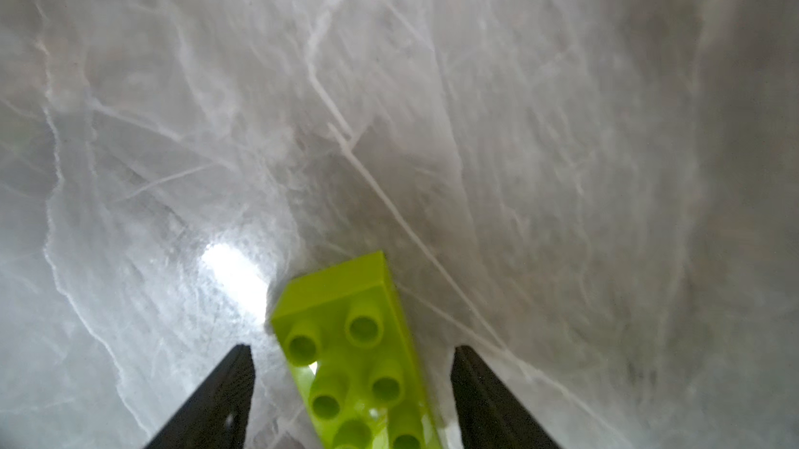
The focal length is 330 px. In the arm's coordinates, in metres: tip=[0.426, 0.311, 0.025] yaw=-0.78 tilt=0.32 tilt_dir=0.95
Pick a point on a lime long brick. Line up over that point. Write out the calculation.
Lime long brick: pixel (356, 371)
Going straight down, the gripper lands at: (353, 364)
Offset right in the image ≈ 0.001 m
Offset up in the image ≈ 0.006 m (measured in the arm's xy plane; from this camera angle, the point appears below the landing spot)
Image right, in the arm's axes = (cos(yaw), sin(yaw)) = (cos(-0.78), sin(-0.78)) = (0.711, -0.703)
Image up, in the arm's axes = (-sin(yaw), cos(yaw)) = (0.703, 0.711)
Move = offset right × image right + offset up × image up = 0.001 × (0.711, -0.703) + 0.006 × (0.703, 0.711) = (0.005, 0.004) m
New position = tip + move = (0.426, 0.311) + (0.005, 0.004) = (0.431, 0.315) m
Distance to move = √(0.005² + 0.004²) = 0.006 m
Already lined up (within 0.02 m)? 0.006 < 0.02, so yes
